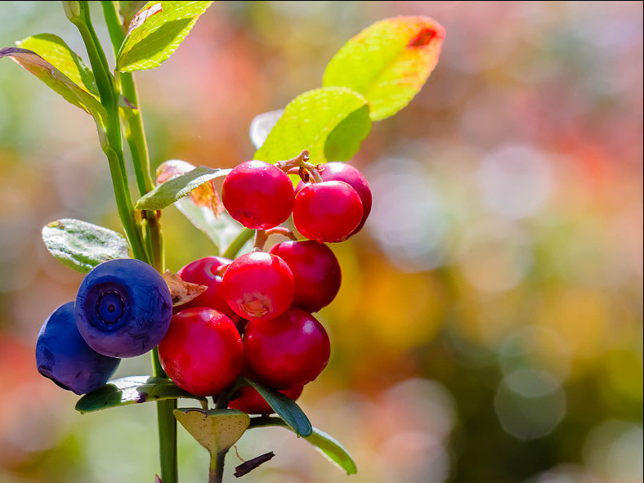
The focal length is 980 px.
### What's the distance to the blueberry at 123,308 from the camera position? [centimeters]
7.9 centimetres

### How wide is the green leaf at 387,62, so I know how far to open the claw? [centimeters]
0.9 centimetres

